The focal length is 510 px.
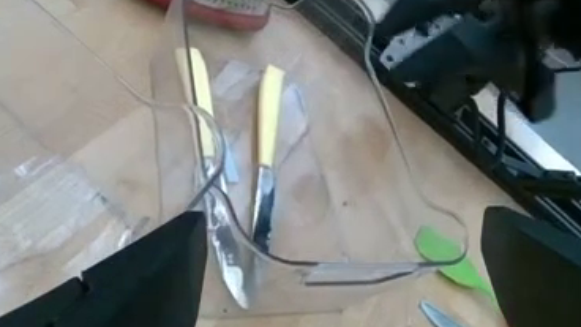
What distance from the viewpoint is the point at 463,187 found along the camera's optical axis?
536 millimetres

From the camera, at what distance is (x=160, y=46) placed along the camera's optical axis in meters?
0.42

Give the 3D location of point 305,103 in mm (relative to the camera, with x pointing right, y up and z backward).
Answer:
(14, 56, -472)

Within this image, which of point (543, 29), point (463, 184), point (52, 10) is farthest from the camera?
point (463, 184)

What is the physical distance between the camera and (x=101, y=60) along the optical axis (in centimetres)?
37.8

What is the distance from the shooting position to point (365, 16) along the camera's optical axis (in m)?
0.59

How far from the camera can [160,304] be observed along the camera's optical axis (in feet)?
0.27

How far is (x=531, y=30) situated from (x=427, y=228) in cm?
22.7

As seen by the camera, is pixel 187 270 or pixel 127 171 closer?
pixel 187 270

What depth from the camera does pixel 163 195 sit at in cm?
34.4

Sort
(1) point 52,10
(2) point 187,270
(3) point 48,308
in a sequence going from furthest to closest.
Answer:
(1) point 52,10
(2) point 187,270
(3) point 48,308

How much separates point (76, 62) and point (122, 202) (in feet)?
0.38

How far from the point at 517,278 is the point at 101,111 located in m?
0.32

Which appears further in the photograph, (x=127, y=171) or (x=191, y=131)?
(x=191, y=131)

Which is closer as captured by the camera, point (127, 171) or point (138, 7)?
point (127, 171)

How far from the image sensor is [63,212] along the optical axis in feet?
1.00

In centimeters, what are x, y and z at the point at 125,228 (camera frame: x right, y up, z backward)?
(-10.2, -4.0, -31.8)

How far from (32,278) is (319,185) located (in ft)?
0.75

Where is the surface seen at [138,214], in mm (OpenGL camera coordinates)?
(-97, -32, -327)

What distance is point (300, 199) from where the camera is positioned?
0.41 m

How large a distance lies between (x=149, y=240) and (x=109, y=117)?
11.30 inches

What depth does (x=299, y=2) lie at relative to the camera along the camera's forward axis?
0.55m

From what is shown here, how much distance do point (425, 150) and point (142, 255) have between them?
18.97 inches
